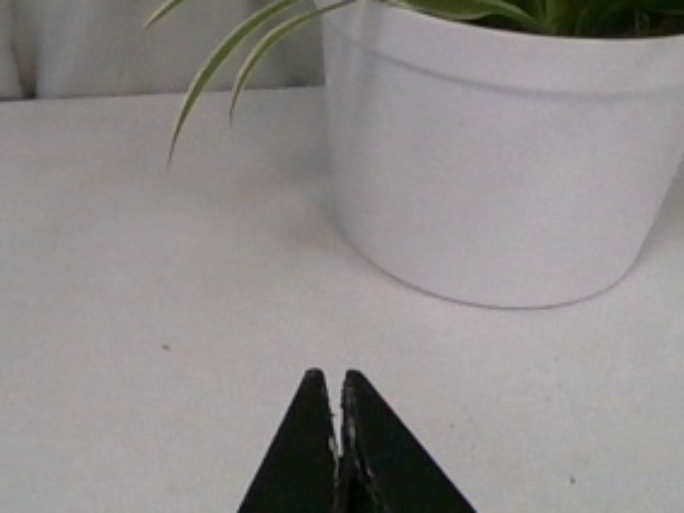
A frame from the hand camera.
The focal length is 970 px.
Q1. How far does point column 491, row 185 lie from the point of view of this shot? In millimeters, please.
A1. Approx. 373 millimetres

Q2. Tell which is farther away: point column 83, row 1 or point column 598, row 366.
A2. Point column 83, row 1

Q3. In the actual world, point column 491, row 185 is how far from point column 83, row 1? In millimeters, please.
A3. Approx. 272 millimetres

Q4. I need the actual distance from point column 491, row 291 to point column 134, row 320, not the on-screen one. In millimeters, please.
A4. Approx. 149 millimetres

